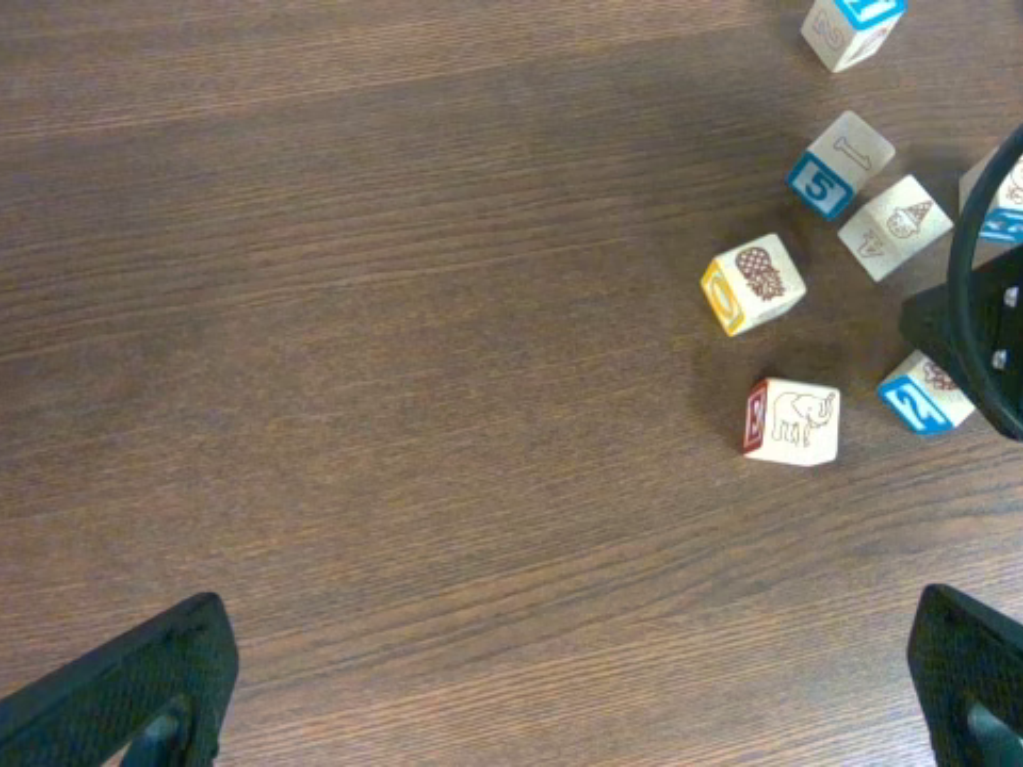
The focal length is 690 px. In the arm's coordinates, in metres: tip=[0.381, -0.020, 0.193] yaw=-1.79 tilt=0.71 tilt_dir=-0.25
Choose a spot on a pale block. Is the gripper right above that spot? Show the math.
Pale block: at (896, 226)
Going straight down, the gripper lands at: (559, 585)
Gap right in the picture ≈ 0.145 m
Gap up in the picture ≈ 0.153 m
Picture right, in the arm's axes = (cos(yaw), sin(yaw)) = (cos(-1.79), sin(-1.79)) = (-0.217, -0.976)
Picture up, in the arm's axes = (-sin(yaw), cos(yaw)) = (0.976, -0.217)
Move = gap right · picture right + gap up · picture up = 0.145 · (-0.217, -0.976) + 0.153 · (0.976, -0.217) = (0.118, -0.175) m
Goal = tip + move = (0.381, -0.020) + (0.118, -0.175) = (0.499, -0.195) m
Distance to move = √(0.118² + (-0.175)²) = 0.211 m
Lined up (within 0.02 m)? 0.211 ≥ 0.02, so no
